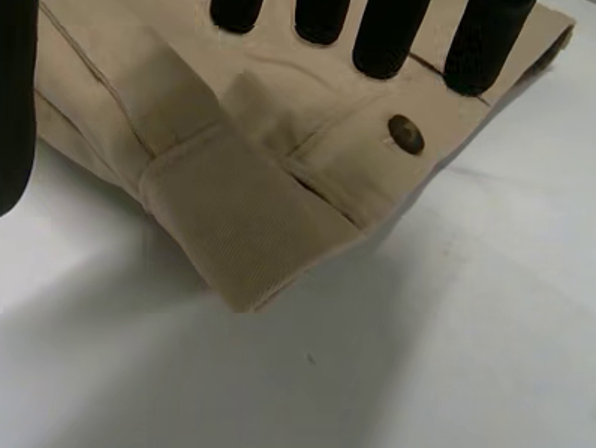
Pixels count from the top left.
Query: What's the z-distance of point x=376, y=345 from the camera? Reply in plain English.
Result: Point x=376, y=345 has a depth from the camera of 18.0 cm.
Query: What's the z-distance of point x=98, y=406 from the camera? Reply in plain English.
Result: Point x=98, y=406 has a depth from the camera of 13.7 cm.
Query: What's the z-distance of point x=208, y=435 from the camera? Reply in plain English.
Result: Point x=208, y=435 has a depth from the camera of 14.2 cm.
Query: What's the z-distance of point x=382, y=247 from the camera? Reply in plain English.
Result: Point x=382, y=247 has a depth from the camera of 21.4 cm.
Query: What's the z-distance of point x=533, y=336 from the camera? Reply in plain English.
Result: Point x=533, y=336 has a depth from the camera of 20.6 cm.
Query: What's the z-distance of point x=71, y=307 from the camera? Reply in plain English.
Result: Point x=71, y=307 has a depth from the camera of 15.3 cm.
